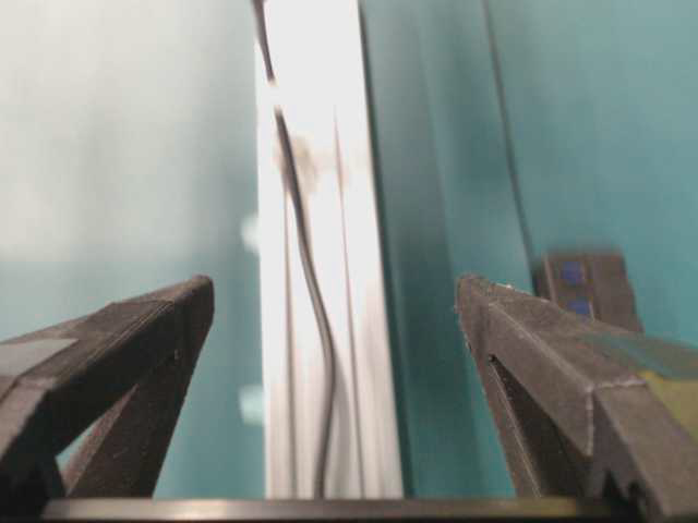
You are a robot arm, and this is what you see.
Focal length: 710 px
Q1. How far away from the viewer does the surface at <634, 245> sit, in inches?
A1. That's 16.0 inches.

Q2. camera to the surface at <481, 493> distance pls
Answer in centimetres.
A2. Around 34.0 centimetres.

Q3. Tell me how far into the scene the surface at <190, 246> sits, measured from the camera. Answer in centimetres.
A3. Looks like 38.3 centimetres.

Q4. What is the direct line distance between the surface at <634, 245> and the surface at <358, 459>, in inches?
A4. About 8.2 inches apart.

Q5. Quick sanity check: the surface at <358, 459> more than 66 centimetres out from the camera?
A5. no

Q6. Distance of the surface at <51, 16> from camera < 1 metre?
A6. yes

